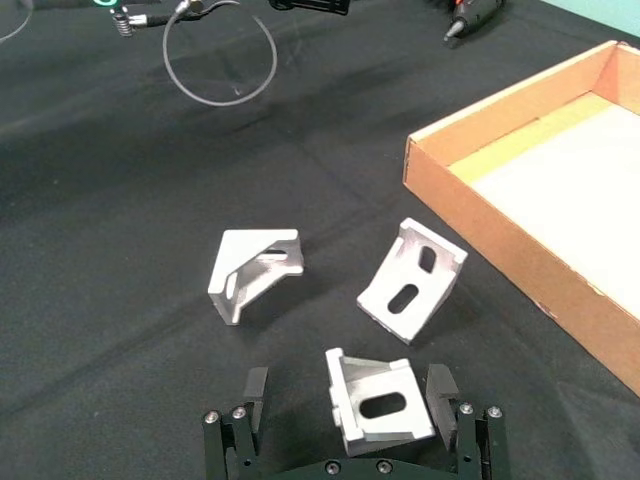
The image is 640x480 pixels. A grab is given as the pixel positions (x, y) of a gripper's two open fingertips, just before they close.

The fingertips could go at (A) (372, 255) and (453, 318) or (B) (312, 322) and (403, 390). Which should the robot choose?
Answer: A

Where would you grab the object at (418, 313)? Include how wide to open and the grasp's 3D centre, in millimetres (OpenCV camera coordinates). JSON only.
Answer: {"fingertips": [[374, 251], [463, 309]], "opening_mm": 57, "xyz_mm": [52, 20, 212]}

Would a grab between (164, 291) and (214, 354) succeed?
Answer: No

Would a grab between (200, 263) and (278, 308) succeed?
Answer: Yes

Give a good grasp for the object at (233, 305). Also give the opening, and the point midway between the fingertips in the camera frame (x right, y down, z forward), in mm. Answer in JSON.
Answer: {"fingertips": [[200, 287], [324, 258]], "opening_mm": 72, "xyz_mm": [-32, 18, 224]}

